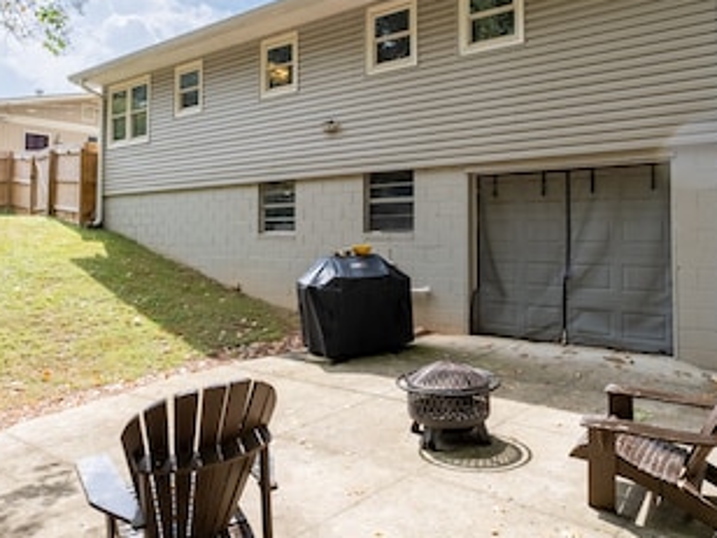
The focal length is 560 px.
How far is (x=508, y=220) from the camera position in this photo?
25.5ft

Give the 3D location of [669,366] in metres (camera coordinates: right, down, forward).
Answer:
(3.33, 1.00, 6.28)

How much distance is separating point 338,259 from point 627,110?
12.7 ft

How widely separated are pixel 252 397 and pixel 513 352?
5.17 m

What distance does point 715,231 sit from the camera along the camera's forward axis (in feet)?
19.9

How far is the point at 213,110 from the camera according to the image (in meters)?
10.9

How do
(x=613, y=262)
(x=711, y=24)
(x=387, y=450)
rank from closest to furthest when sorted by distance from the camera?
(x=387, y=450) < (x=711, y=24) < (x=613, y=262)

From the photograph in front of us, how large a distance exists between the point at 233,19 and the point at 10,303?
5817 mm

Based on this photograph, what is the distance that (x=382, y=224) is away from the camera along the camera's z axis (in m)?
8.83

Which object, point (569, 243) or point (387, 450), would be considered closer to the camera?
point (387, 450)

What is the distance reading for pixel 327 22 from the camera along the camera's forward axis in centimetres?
902

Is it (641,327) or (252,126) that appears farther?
(252,126)

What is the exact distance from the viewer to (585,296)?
7.26 metres

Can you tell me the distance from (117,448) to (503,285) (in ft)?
17.5

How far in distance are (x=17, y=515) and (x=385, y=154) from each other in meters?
6.49

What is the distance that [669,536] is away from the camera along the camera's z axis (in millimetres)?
3098

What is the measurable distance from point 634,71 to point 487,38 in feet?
6.57

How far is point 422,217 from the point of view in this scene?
829 cm

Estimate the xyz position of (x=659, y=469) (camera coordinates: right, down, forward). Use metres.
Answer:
(1.61, 1.04, 3.19)

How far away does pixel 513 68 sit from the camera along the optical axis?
7.25m

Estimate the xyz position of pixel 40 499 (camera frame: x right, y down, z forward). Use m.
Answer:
(-2.00, 1.42, 3.64)

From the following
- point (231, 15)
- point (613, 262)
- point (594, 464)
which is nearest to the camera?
point (594, 464)

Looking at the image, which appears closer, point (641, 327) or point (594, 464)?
point (594, 464)
